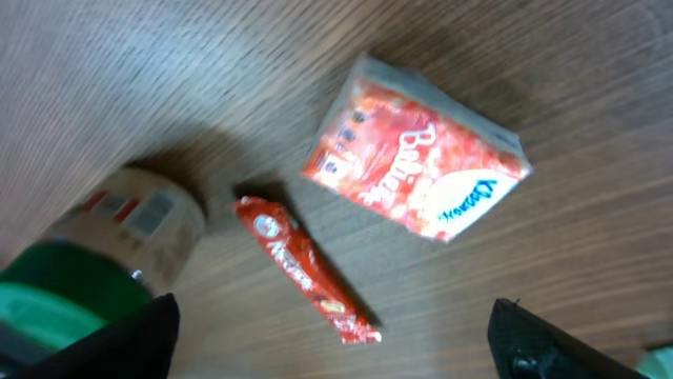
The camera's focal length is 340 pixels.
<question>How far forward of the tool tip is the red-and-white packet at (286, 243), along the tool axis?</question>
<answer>Roughly 9.7 cm</answer>
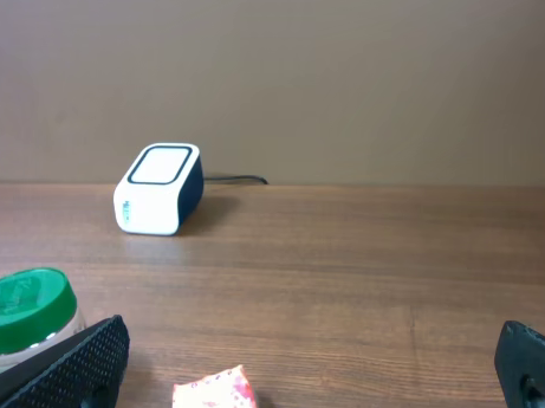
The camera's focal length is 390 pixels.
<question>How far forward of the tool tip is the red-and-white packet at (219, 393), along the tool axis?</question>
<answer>Roughly 10.5 cm</answer>
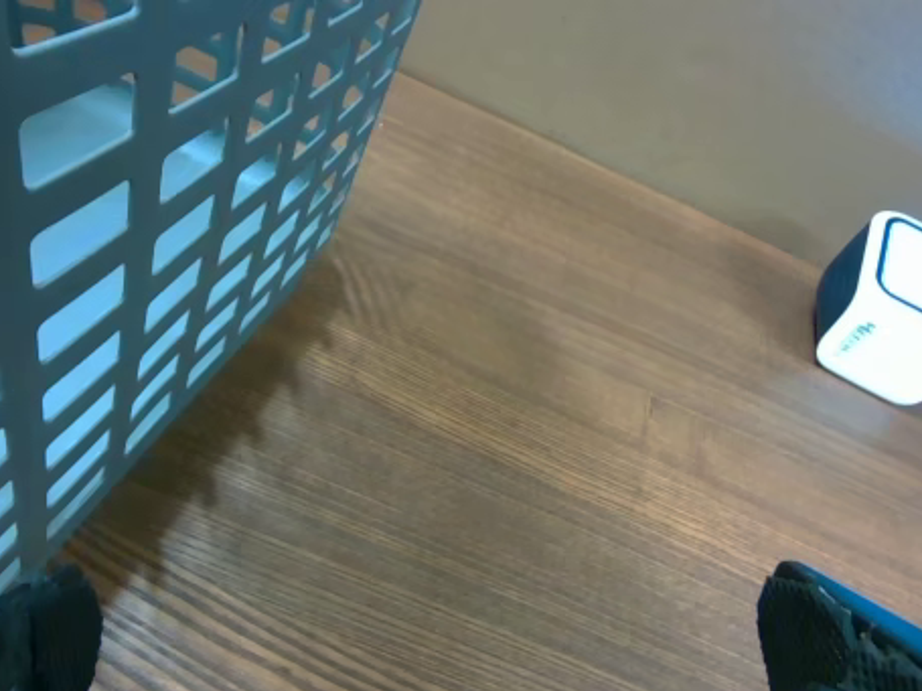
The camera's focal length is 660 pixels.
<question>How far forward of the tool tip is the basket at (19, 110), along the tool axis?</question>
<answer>Roughly 2.9 cm</answer>
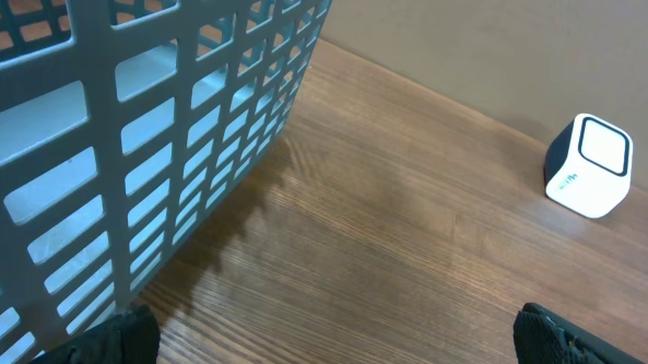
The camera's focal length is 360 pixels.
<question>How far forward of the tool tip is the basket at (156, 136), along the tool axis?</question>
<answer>Roughly 5.8 cm</answer>
